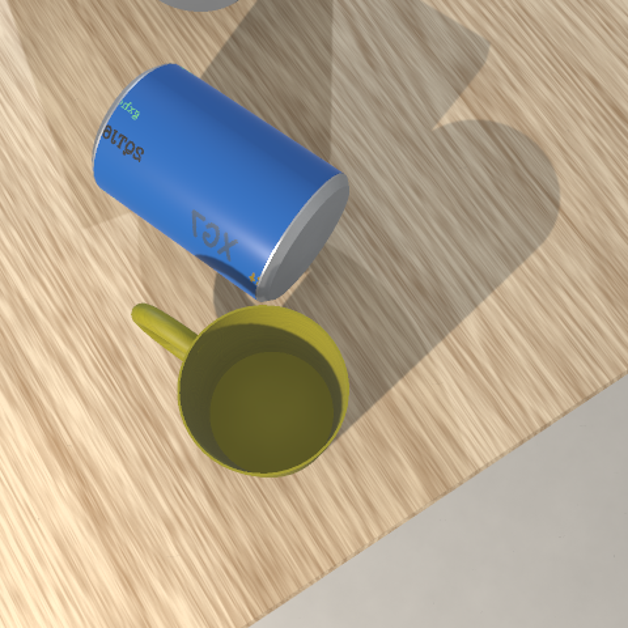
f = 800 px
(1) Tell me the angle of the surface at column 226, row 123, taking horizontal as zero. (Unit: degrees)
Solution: 26
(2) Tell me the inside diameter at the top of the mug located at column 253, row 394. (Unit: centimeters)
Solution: 6.8
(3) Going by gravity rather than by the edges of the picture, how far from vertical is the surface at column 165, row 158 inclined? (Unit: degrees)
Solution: 66
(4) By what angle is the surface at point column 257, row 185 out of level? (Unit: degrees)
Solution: 3
